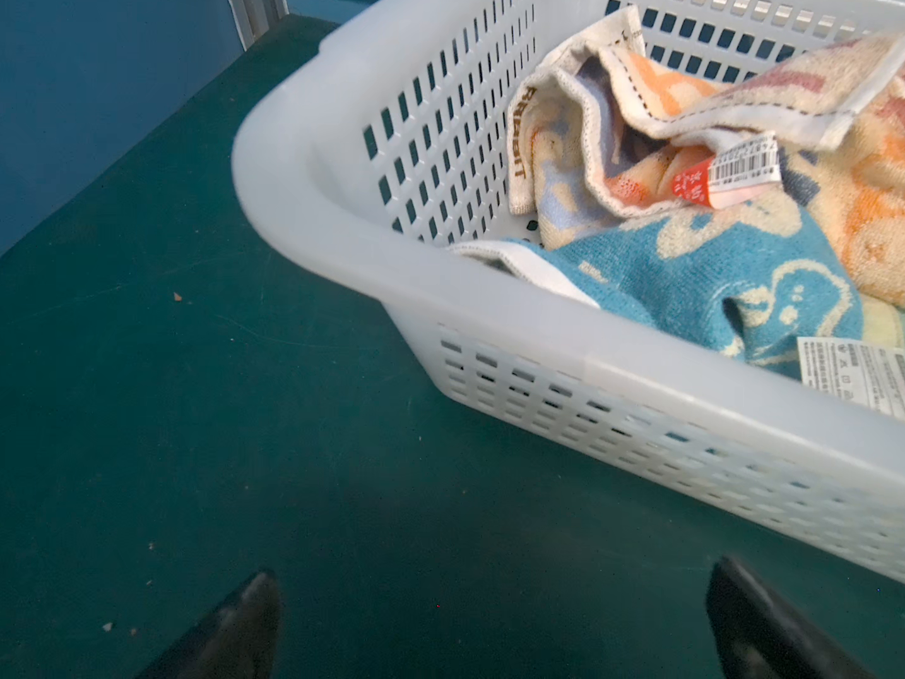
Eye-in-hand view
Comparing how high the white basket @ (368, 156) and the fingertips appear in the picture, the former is higher.
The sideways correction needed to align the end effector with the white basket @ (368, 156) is 3.3 cm to the left.
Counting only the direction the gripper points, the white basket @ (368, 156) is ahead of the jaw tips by 6.6 cm.
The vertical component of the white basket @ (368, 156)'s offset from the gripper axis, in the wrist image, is 7.6 cm up.
